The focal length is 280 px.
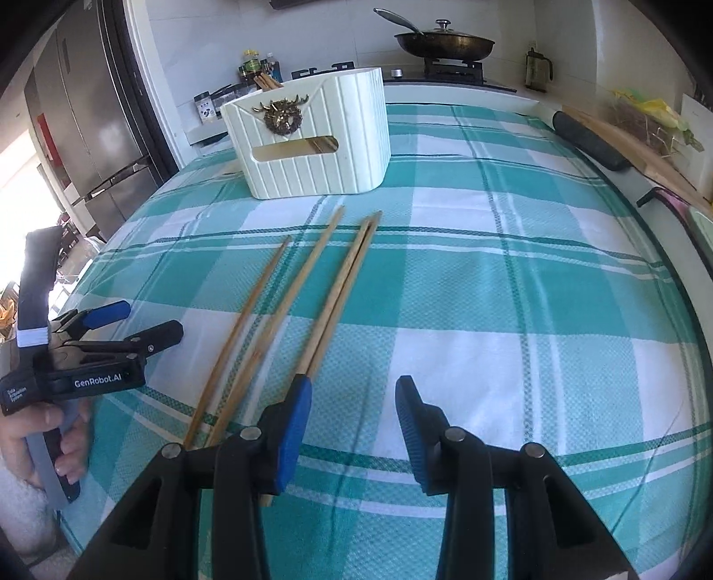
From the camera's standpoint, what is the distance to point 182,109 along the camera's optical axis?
0.586m

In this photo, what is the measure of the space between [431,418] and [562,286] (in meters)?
0.153

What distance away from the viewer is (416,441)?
8.2cm

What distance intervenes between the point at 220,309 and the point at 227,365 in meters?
0.054

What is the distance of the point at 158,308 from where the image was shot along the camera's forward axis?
208 millimetres

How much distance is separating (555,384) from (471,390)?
2.13 inches

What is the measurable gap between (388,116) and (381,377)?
52.9 cm

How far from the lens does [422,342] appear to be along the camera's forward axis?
0.499ft

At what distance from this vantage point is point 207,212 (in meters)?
0.305

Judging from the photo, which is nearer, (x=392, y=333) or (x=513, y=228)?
(x=392, y=333)

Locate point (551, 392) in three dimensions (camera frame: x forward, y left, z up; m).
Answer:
(0.117, -0.111, -0.047)

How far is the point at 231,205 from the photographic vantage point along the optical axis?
300 mm

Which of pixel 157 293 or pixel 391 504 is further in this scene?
pixel 157 293

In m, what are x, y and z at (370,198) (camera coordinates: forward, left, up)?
(0.255, -0.019, 0.108)

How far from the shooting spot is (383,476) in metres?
0.110

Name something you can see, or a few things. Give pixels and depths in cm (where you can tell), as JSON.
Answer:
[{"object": "table", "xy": [512, 290], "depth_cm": 16.3}, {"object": "pan", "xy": [445, 43]}, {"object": "cloth", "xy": [371, 300], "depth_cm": 17.6}]

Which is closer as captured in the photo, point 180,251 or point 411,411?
point 411,411

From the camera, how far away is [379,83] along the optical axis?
214mm
